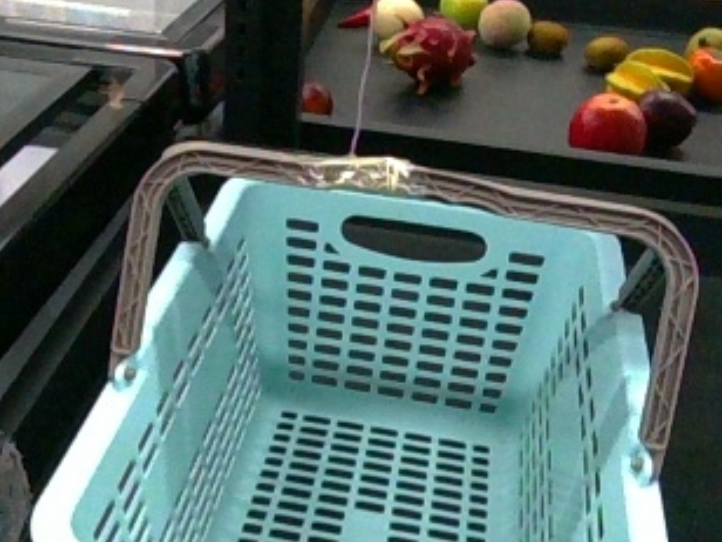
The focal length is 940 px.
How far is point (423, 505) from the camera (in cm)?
70.1
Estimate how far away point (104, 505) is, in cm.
46.1
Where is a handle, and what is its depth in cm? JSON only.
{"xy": [366, 174], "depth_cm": 46.5}
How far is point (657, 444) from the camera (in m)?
0.454
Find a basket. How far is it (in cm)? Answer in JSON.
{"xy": [352, 507], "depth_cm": 69.5}
